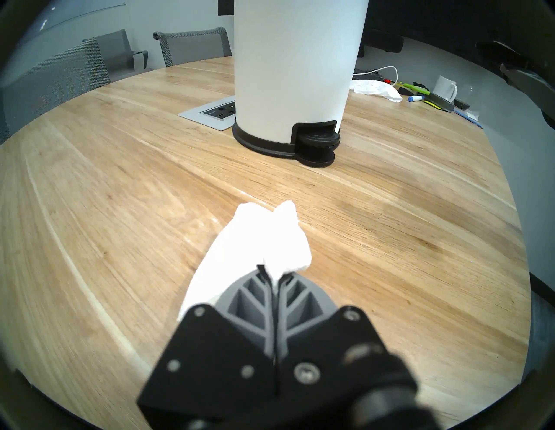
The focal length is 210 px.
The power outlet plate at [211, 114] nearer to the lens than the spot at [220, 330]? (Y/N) N.
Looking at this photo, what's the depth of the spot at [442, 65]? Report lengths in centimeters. That's 71.6cm.
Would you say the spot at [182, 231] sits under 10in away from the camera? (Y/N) Y.
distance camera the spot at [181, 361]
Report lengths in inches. 2.1in or so.
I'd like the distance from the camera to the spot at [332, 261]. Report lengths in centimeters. Its depth is about 18.4cm.
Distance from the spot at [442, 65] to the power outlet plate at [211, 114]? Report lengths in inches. It's about 39.2in.
